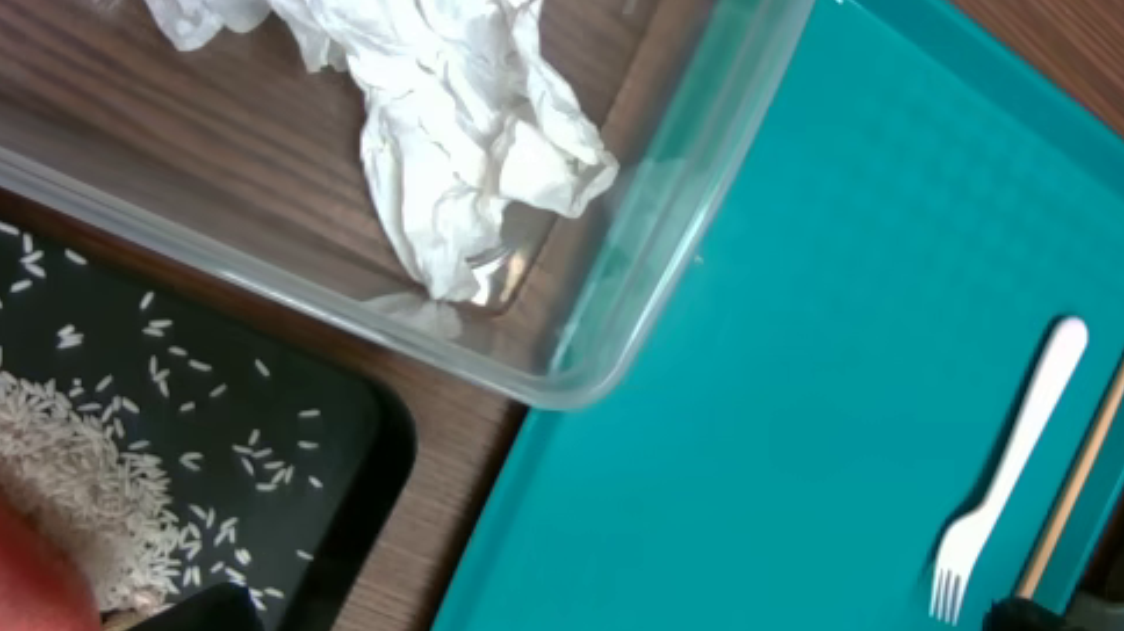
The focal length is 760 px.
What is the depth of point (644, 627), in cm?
32.4
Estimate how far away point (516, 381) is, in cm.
19.1
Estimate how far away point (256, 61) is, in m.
0.244
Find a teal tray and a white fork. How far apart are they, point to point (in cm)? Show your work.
Teal tray: pixel (683, 627), depth: about 33.1 cm
White fork: pixel (1062, 356), depth: about 36.5 cm
Offset across the image: about 22.2 cm
Depth offset = 36.5 - 33.1 = 3.4 cm
Distance = sqrt(offset across the image^2 + depth offset^2) = sqrt(22.2^2 + 3.4^2) = 22.5 cm
